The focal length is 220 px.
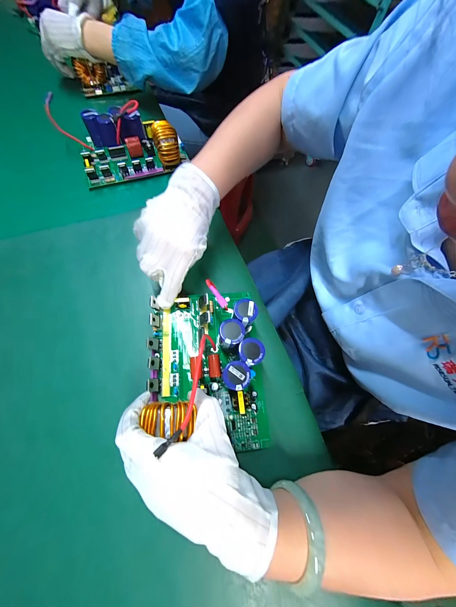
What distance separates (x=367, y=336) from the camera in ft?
0.870

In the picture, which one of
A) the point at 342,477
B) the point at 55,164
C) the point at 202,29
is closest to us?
the point at 342,477

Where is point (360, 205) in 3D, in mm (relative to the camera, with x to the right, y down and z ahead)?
(147, -109, 244)

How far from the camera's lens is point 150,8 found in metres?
0.632

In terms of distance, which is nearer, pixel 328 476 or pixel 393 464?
pixel 328 476

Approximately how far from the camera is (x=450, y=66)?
0.170 meters

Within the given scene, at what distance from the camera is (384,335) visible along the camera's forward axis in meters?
0.247

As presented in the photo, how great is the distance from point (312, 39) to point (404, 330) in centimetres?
256.5

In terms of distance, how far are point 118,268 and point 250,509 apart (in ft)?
1.064

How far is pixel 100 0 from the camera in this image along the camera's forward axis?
542 millimetres

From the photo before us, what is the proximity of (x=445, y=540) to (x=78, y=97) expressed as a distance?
90.3cm

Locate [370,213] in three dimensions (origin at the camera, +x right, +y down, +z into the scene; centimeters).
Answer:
(15.9, -10.0, 24.6)

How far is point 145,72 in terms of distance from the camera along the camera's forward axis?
41.9 cm

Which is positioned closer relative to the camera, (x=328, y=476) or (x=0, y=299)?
(x=328, y=476)

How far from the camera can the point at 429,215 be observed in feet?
0.592

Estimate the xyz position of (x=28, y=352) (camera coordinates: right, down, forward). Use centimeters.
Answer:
(-24.9, 6.1, 27.4)

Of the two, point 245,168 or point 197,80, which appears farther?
point 197,80

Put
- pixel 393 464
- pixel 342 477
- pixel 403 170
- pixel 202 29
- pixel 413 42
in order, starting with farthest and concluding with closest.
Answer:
pixel 393 464 > pixel 202 29 > pixel 342 477 > pixel 403 170 > pixel 413 42

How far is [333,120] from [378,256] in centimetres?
16.3

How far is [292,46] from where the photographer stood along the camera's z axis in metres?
1.621

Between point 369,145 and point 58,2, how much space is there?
32.18 inches

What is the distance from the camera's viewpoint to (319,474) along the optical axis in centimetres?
23.8

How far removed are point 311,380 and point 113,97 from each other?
29.37 inches
